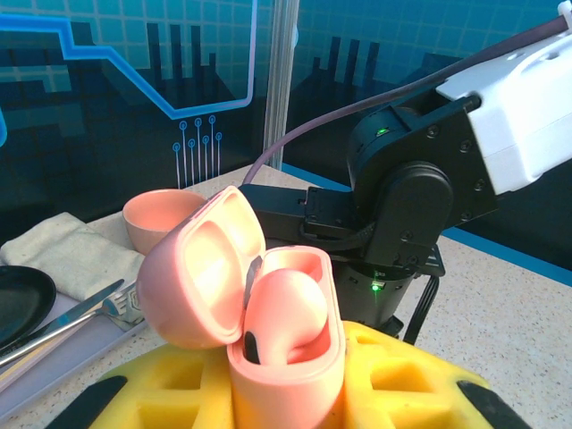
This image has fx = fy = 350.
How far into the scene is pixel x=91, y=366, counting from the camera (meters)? 0.346 m
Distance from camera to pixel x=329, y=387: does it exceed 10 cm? no
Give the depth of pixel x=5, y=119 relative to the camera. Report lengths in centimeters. 43.6 cm
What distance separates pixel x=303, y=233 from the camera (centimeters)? 20.2 cm
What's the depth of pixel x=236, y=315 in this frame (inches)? 2.8 in
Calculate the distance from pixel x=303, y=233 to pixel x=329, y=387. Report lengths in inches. 5.6 in
